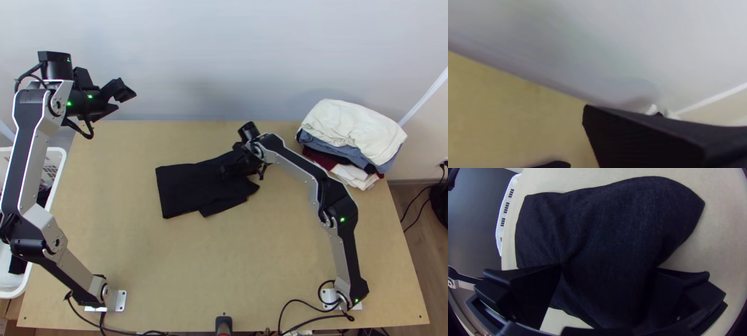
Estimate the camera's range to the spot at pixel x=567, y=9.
From the look of it, the spot at pixel x=567, y=9 is 457 mm from the camera.

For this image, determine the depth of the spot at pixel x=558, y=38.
The distance between the lens and the spot at pixel x=558, y=38 is 541 mm.

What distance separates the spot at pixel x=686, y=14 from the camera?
The spot at pixel x=686, y=14 sits 523 mm from the camera.

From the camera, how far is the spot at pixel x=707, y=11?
From where the picture was taken, the spot at pixel x=707, y=11 is about 518 mm away.

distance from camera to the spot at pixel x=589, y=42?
The estimated depth of the spot at pixel x=589, y=42 from the camera is 569 mm.

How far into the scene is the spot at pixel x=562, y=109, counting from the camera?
The estimated depth of the spot at pixel x=562, y=109 from the camera is 596 mm.

